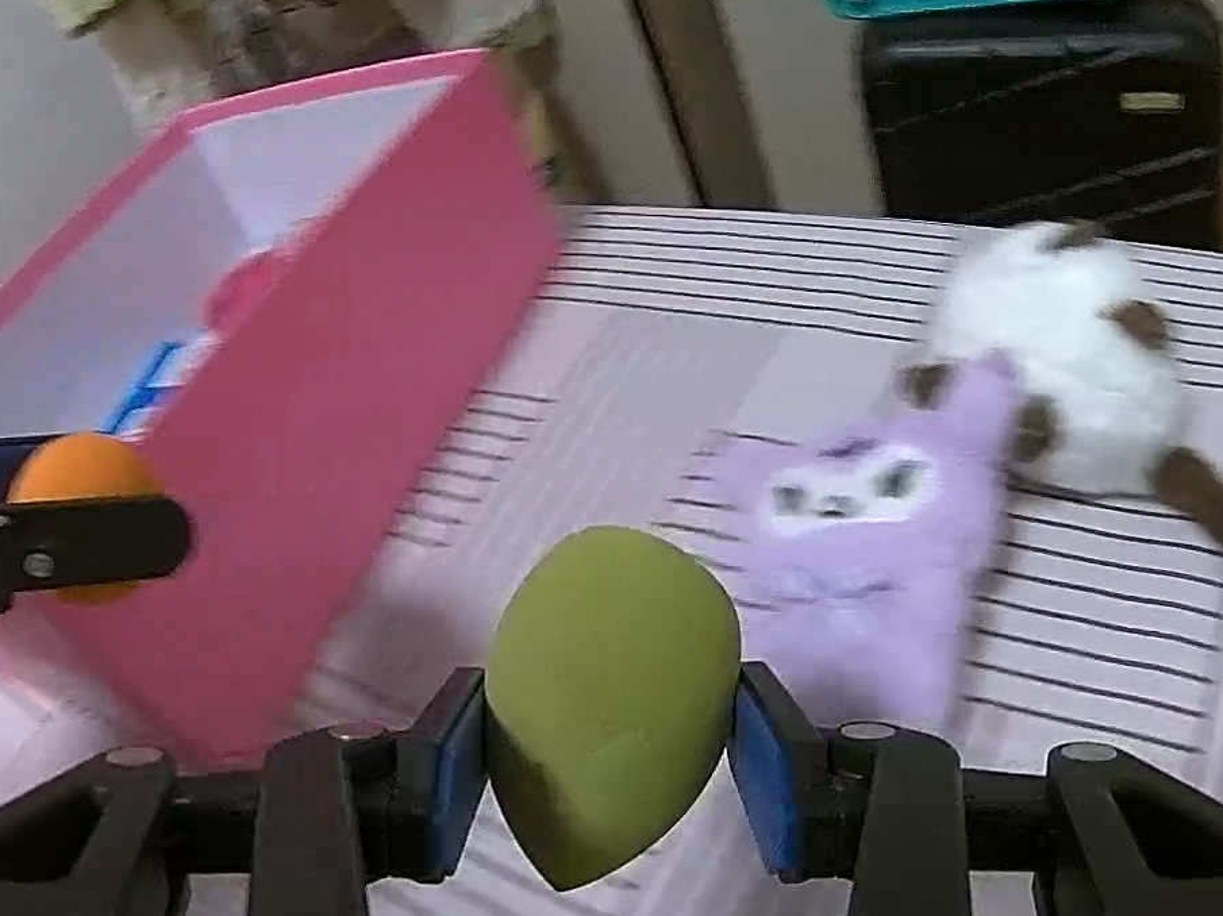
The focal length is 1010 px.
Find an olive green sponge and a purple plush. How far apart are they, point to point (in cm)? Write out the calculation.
Olive green sponge: at (615, 647), depth ~ 13.3 cm
Purple plush: at (862, 555), depth ~ 25.1 cm
Difference in the image plane ~ 6.5 cm
Depth difference = 25.1 - 13.3 = 11.8 cm
Straight-line distance = sqrt(difference in the image plane**2 + depth difference**2) = sqrt(6.5**2 + 11.8**2) = 13.5 cm
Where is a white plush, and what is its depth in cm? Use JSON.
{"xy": [1027, 300], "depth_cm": 25.9}
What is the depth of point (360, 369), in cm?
34.6
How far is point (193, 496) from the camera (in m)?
0.281
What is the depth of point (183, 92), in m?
1.005
